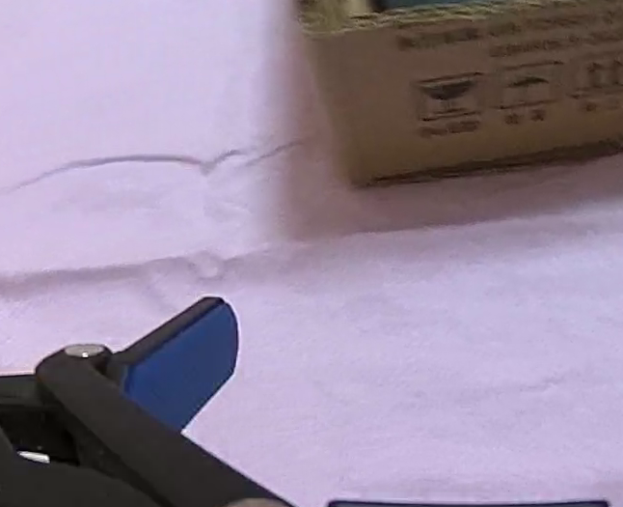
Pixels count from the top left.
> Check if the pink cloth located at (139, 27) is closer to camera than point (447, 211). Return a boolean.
False
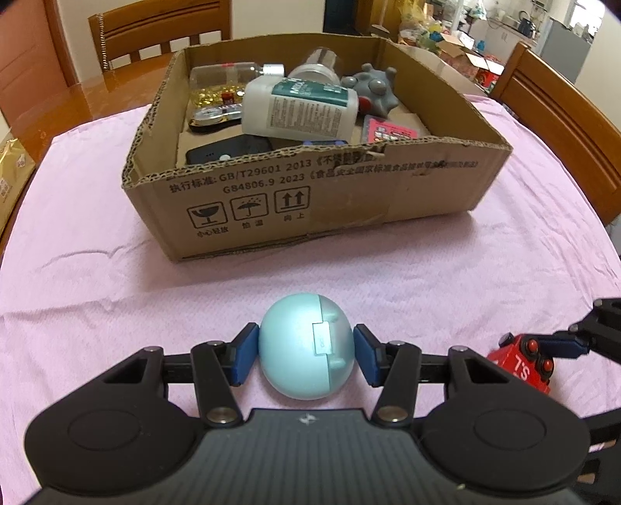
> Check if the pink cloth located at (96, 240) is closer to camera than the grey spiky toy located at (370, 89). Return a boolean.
True
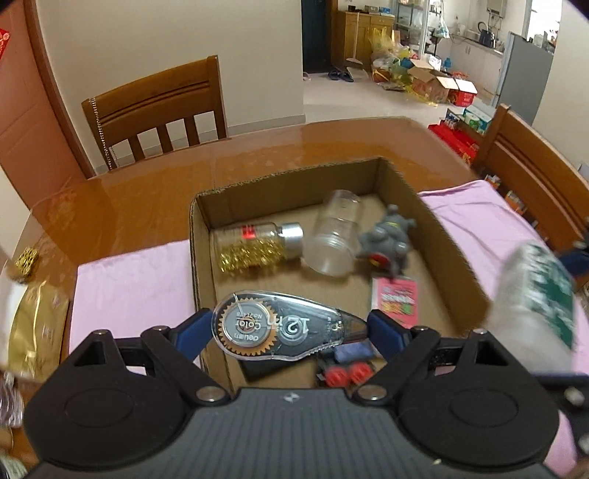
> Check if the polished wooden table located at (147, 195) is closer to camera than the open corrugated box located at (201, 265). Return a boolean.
False
